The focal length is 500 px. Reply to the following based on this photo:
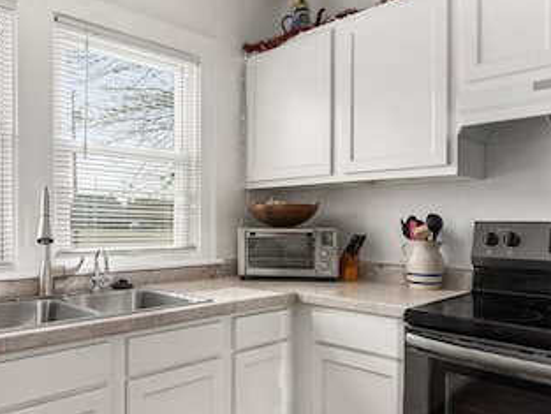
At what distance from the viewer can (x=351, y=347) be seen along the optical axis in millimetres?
2032

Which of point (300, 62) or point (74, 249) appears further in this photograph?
point (300, 62)

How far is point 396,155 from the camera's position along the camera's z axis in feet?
7.53

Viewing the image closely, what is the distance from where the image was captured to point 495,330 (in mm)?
1545

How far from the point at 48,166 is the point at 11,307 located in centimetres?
61

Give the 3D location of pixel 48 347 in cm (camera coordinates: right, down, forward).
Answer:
(-66, 41, 137)

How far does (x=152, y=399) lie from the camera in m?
1.65

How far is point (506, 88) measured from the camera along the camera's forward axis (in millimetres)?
1964

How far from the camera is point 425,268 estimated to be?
2.31m

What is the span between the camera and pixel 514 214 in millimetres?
2280

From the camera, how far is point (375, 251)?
273 centimetres

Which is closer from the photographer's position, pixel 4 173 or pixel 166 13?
pixel 4 173

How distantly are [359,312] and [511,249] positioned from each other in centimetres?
63

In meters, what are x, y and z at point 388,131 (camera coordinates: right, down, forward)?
(0.49, -0.33, 2.33)

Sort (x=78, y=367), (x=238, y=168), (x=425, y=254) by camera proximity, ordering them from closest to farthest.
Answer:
1. (x=78, y=367)
2. (x=425, y=254)
3. (x=238, y=168)

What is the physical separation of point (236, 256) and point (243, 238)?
26 centimetres

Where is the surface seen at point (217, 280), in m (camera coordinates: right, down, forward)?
(-0.32, 0.40, 2.63)

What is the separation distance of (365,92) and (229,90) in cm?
83

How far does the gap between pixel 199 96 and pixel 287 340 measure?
1368 millimetres

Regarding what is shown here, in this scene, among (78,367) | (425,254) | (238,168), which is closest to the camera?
(78,367)

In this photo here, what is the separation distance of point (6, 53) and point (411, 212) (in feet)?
6.50

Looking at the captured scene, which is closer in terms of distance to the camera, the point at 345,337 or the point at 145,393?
the point at 145,393

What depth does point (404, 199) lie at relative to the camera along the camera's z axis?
2.63 m
